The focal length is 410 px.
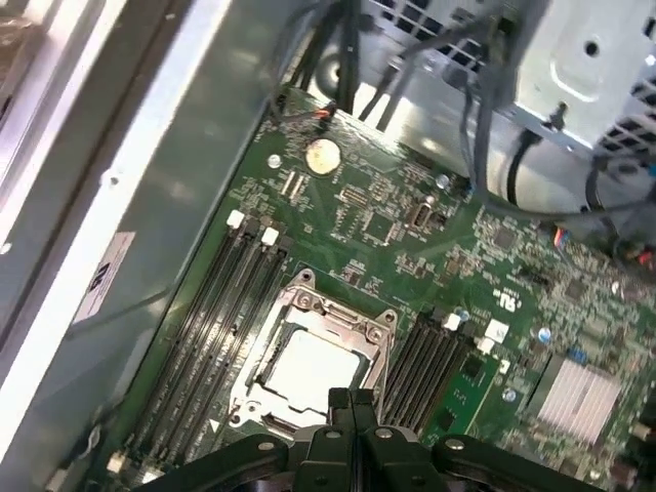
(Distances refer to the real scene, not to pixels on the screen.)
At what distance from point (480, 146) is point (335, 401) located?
0.134 meters

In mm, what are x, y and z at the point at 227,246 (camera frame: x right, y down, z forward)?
(-56, -2, 230)

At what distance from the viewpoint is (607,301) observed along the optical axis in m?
0.260

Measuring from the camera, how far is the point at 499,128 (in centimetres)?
26.2

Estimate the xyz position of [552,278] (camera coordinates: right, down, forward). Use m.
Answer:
(0.144, 0.017, 0.255)

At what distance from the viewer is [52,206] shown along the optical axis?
8.4 cm

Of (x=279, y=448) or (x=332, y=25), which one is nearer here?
(x=279, y=448)

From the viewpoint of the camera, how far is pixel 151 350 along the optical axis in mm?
232

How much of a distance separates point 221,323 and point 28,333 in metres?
0.149

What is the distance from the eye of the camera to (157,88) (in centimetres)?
8.6

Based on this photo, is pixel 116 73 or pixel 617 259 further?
pixel 617 259

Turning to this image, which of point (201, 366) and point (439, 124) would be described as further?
point (439, 124)

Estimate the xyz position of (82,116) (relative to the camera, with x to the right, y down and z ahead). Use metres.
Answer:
(-0.051, -0.028, 0.084)

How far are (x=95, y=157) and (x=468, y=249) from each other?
0.214 meters

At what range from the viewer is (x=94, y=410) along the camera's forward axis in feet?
0.667

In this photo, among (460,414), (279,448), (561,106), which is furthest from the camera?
(460,414)

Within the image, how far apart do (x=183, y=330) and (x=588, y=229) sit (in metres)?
0.267

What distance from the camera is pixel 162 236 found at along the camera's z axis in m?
0.162

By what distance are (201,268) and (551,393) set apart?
22.4 cm

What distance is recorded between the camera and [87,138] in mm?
84

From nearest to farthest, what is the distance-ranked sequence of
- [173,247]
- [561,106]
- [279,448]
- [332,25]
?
[279,448] < [561,106] < [173,247] < [332,25]

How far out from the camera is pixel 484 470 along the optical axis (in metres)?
0.100

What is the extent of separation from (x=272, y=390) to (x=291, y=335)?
0.034m
